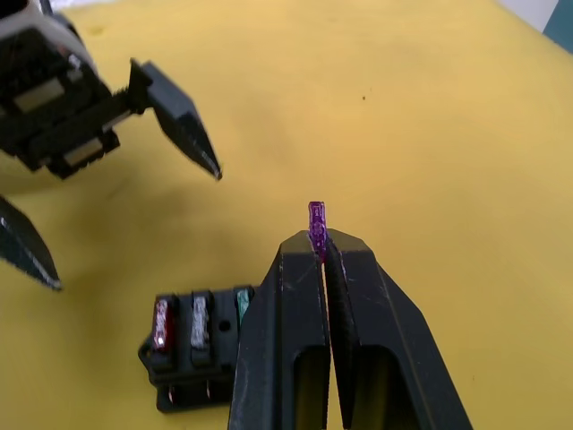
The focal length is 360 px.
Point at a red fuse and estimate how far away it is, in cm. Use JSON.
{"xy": [164, 311], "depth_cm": 13.7}
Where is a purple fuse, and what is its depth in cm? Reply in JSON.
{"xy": [317, 228], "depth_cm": 9.5}
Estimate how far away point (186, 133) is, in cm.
14.9
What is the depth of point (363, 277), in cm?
7.2
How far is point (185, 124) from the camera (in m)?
0.149
